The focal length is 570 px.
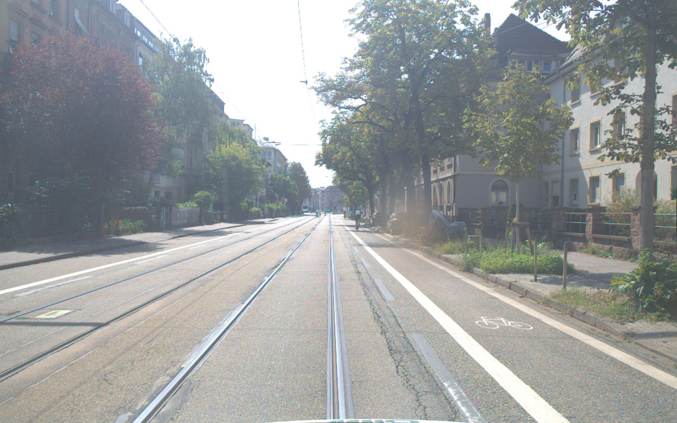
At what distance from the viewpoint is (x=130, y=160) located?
25.8m

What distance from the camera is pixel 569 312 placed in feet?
30.9

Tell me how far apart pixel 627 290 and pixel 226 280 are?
7840 mm

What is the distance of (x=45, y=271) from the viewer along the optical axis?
13868 mm

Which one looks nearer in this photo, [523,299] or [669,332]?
[669,332]

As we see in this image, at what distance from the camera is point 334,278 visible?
13286 mm

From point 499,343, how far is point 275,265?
995 cm

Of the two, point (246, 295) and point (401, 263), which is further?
point (401, 263)

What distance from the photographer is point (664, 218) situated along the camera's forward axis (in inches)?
704

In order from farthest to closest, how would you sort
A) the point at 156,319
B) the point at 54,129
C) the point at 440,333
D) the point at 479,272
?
the point at 54,129 → the point at 479,272 → the point at 156,319 → the point at 440,333

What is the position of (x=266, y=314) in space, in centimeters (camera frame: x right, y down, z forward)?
(-116, 151, 851)

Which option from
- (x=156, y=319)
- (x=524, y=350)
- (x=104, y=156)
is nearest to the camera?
(x=524, y=350)

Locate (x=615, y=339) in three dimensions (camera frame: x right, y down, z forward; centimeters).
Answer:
(353, 164, 742)

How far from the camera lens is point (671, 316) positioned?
829cm

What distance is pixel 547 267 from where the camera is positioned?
14.3 metres

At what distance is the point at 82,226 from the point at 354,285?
17844mm

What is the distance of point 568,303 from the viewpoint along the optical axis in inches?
372

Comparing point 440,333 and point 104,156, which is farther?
point 104,156

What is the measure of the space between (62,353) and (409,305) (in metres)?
5.34

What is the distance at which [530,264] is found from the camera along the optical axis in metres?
14.2

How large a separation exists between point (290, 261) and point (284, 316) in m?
9.19

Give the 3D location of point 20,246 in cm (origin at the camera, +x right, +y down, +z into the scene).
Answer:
(-1143, 130, 2011)

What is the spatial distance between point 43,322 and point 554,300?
25.9ft
